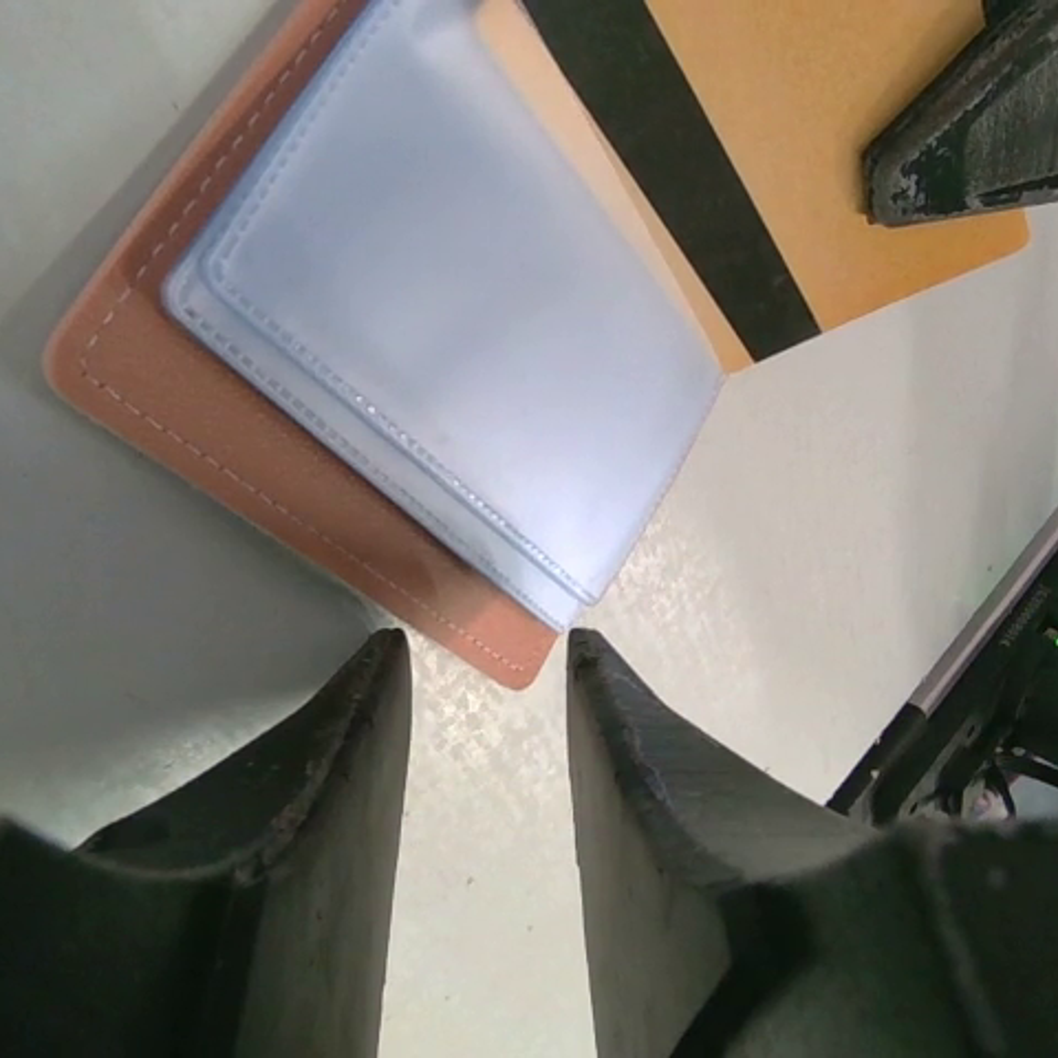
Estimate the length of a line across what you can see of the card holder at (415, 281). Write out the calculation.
True size ≈ 5.0 cm
Opposite edges: (349, 463), (581, 183)
Apparent size = √((581 - 349)² + (463 - 183)²) = 364 px
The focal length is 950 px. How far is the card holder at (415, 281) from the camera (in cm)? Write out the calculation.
Depth = focal length · true size / apparent size = 950 · 5.0 / 364 = 13.0 cm
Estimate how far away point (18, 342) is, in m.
0.098
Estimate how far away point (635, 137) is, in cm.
13.1
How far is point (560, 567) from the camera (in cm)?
15.5
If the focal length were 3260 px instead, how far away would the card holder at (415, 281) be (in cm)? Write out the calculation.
Depth = focal length · true size / apparent size = 3260 · 5.0 / 364 = 44.8 cm
